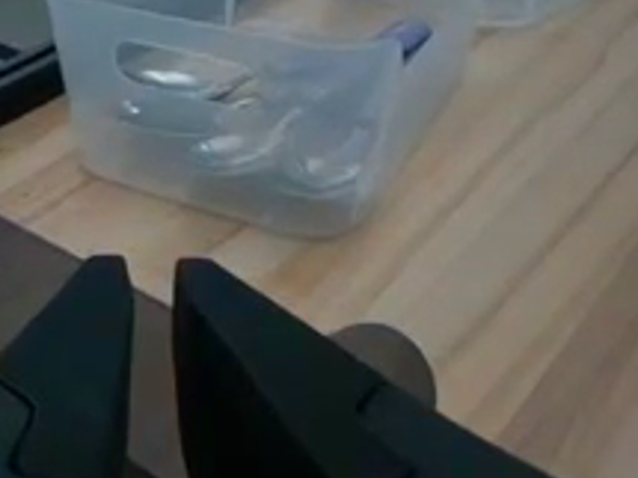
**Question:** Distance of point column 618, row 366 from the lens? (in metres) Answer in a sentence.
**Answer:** Measured from the camera, point column 618, row 366 is 0.326 metres away.

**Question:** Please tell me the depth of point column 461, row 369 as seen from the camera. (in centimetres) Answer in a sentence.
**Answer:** In camera coordinates, point column 461, row 369 has a depth of 31.7 centimetres.

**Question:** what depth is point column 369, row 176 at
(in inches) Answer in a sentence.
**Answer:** Seen from the camera, point column 369, row 176 lies at a depth of 13.9 inches.

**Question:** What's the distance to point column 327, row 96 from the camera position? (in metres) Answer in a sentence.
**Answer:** The distance from the camera to point column 327, row 96 is 0.332 metres.

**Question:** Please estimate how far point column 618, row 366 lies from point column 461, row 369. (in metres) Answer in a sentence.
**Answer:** In the real scene, point column 618, row 366 and point column 461, row 369 are separated by 0.047 metres, point to point.

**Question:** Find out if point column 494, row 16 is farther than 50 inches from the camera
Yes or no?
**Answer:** No.

